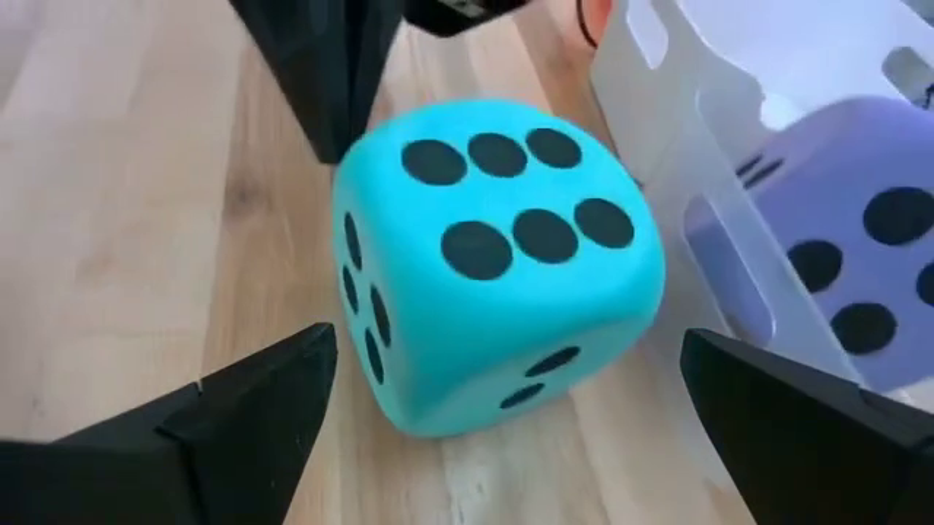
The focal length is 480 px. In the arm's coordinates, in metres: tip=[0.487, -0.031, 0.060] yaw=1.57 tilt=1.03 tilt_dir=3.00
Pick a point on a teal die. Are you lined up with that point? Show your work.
Teal die: at (489, 263)
Where the gripper would land if lowered straight down: (513, 345)
Offset right in the image: about -0.009 m
Offset up in the image: about 0.011 m
Image right, in the arm's axes = (cos(yaw), sin(yaw)) = (cos(1.57), sin(1.57)) = (0.001, 1.000)
Image up, in the arm's axes = (-sin(yaw), cos(yaw)) = (-1.000, 0.001)
Move = offset right * image right + offset up * image up = -0.009 * (0.001, 1.000) + 0.011 * (-1.000, 0.001) = (-0.011, -0.009) m
Goal = tip + move = (0.487, -0.031) + (-0.011, -0.009) = (0.476, -0.040) m
Distance to move = sqrt((-0.011)^2 + (-0.009)^2) = 0.014 m
Lined up (within 0.02 m)? 0.014 < 0.02, so yes
